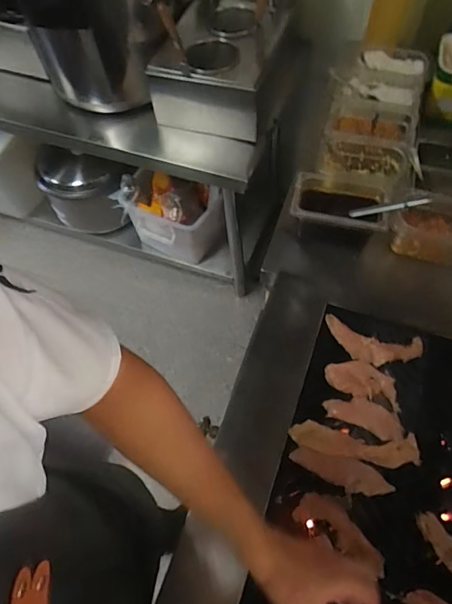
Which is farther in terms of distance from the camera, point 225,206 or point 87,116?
point 225,206

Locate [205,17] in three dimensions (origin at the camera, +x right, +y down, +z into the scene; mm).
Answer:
(-55, -753, 1133)

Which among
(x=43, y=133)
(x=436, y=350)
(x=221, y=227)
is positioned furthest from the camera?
(x=221, y=227)

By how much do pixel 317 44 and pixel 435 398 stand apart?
1.178m

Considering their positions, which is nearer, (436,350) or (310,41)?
(436,350)

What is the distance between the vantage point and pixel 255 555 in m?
0.430

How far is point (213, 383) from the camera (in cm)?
160.7

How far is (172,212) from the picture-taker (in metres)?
1.443

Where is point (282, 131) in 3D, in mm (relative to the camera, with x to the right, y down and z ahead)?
(196, -597, 1494)

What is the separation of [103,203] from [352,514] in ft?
4.259

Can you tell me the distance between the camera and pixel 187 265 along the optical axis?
1716 millimetres

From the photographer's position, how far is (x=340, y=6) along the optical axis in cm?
125.4

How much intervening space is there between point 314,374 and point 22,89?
1218 millimetres

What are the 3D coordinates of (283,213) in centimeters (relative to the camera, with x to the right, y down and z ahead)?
(11.4, -17.5, 84.7)

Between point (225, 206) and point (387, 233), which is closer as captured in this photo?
point (387, 233)

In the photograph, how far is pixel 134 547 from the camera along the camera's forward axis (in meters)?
0.566

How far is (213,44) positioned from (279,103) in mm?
229

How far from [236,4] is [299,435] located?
105.9 centimetres

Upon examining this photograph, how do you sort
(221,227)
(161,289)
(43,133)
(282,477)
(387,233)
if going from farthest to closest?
(161,289) → (221,227) → (43,133) → (387,233) → (282,477)

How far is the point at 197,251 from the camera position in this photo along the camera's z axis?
172.5 cm

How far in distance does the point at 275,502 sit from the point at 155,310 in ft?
4.108

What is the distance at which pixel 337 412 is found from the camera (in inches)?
26.02

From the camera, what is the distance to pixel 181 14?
3.817ft
